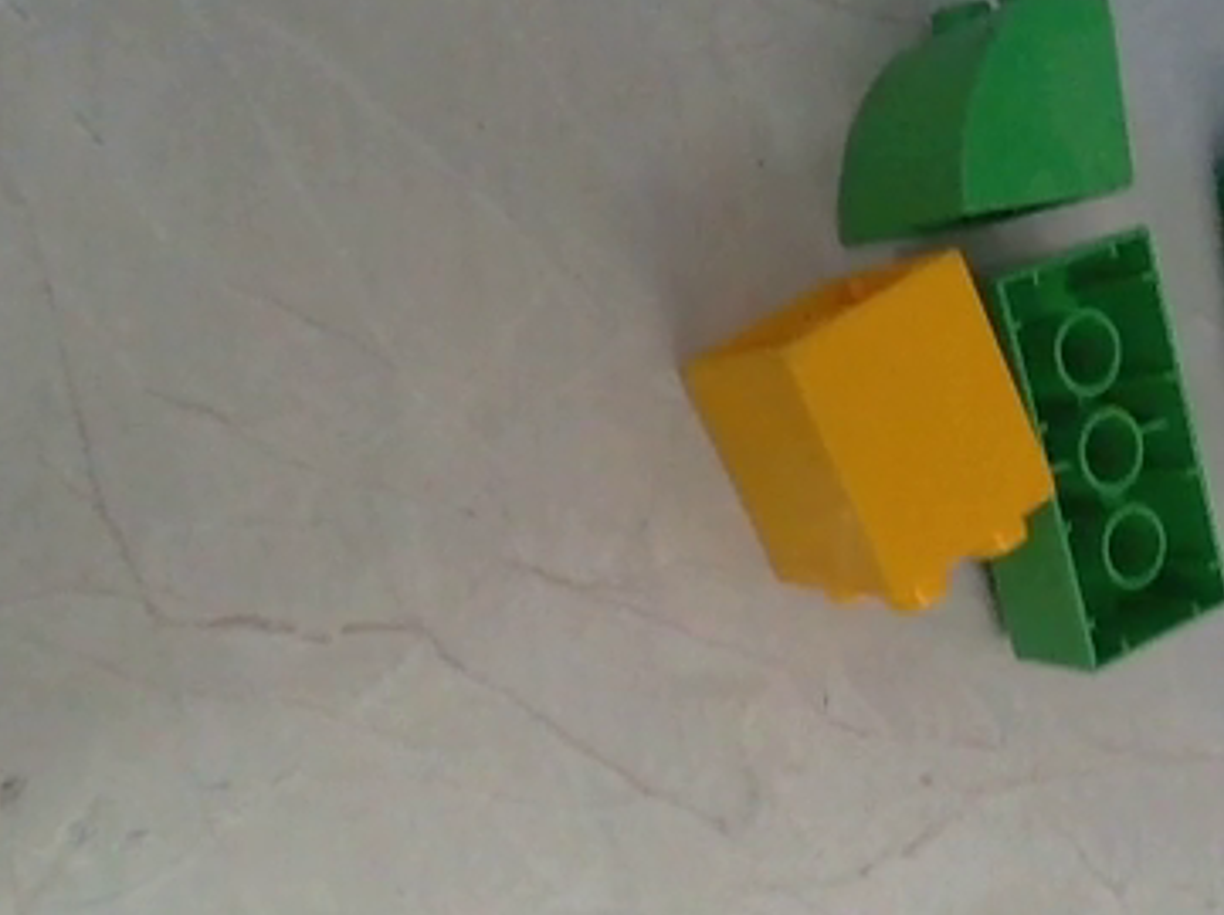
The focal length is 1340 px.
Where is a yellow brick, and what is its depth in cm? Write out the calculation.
Position in the image: (869, 421)
Edge pixels: (745, 504), (1010, 383)
Size in pixels = √((1010 − 745)² + (504 − 383)²) = 291 px
Physical size ≈ 4.2 cm
Distance = focal length × physical size ÷ size in pixels = 1340 × 4.2 ÷ 291 = 19.3 cm
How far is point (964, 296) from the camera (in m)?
0.182
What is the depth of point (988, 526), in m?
0.186
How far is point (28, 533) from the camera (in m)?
0.164
